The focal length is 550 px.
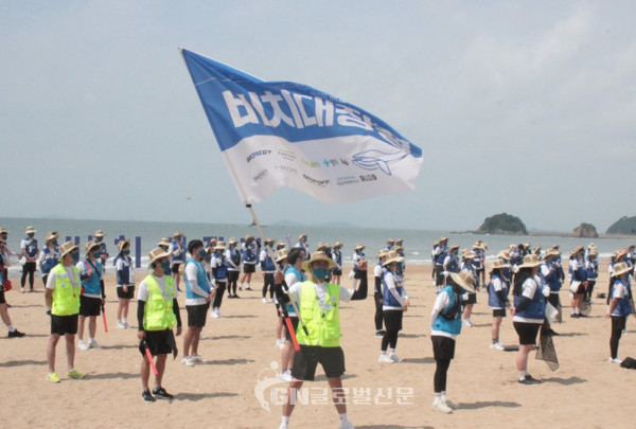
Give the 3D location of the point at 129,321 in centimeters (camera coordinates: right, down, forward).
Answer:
(-480, 273, 1412)

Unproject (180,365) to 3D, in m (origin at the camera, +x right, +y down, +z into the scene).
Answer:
(-2.33, 2.57, 9.38)

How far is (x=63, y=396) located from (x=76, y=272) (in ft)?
6.11

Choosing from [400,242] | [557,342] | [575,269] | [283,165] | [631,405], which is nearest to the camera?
[283,165]

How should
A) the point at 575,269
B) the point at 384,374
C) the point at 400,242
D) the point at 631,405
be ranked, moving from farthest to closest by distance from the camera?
1. the point at 400,242
2. the point at 575,269
3. the point at 384,374
4. the point at 631,405

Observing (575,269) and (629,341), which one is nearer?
(629,341)

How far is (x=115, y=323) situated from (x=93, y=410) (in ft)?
23.4

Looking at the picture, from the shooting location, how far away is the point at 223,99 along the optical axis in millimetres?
6398

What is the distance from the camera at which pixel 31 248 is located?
61.6 ft

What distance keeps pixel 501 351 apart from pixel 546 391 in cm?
292

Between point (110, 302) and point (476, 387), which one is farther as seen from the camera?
point (110, 302)

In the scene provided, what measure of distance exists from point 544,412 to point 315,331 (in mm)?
3487

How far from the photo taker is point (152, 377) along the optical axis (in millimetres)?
8609

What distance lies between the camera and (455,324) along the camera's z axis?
23.3ft

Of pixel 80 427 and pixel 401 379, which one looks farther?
pixel 401 379

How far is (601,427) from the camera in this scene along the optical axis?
21.7ft

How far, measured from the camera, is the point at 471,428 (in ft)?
21.5

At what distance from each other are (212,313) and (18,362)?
6145 millimetres

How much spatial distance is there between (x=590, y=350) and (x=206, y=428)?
8.33 metres

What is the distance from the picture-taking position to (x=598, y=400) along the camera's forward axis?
776 cm

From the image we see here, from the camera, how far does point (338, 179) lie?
20.5 feet

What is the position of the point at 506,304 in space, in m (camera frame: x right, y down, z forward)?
(3.75, 1.80, 11.04)

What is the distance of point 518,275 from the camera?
8.73m
